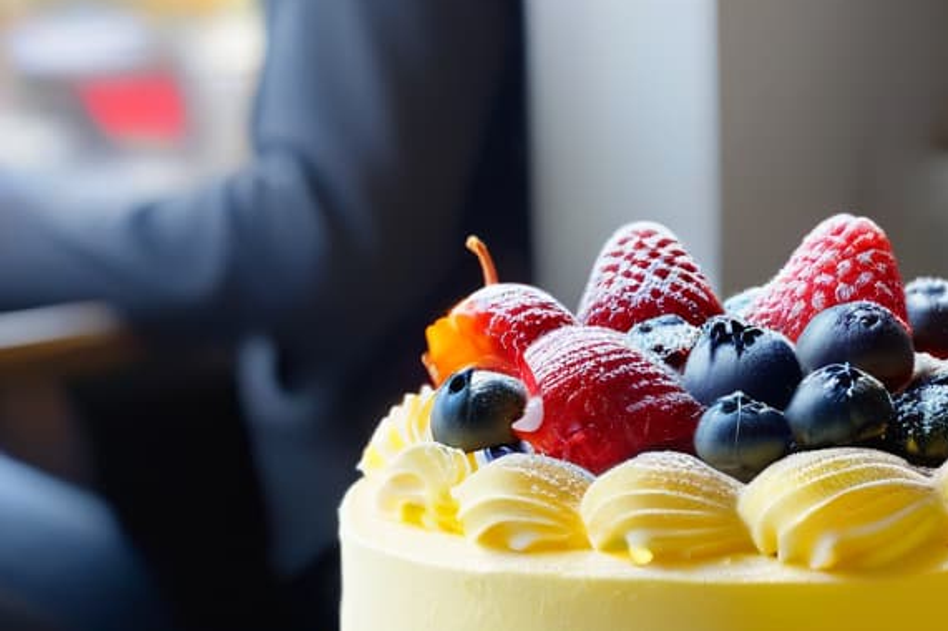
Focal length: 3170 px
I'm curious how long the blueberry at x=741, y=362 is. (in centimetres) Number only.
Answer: 1.8
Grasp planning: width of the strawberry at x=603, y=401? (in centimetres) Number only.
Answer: 2.7
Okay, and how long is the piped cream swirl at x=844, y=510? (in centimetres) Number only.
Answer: 3.0
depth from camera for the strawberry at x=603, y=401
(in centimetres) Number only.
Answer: 48.3
